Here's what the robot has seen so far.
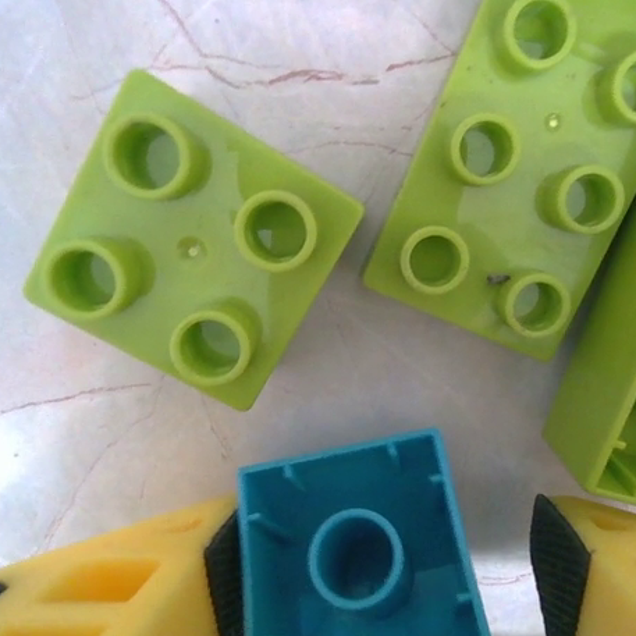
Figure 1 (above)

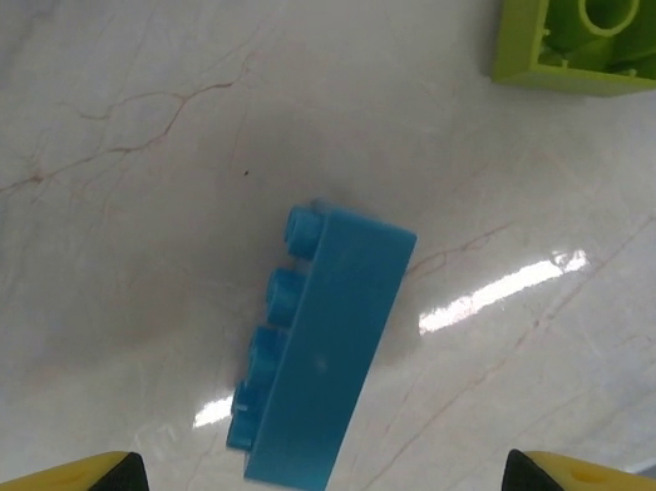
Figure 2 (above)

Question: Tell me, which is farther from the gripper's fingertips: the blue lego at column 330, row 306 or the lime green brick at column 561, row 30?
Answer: lime green brick

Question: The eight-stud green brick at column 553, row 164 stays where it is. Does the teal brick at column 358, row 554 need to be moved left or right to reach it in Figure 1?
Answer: right

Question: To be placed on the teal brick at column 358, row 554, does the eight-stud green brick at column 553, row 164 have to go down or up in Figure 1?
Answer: down

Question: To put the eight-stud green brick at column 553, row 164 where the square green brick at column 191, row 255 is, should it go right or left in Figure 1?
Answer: left

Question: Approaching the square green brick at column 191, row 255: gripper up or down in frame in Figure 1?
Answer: up

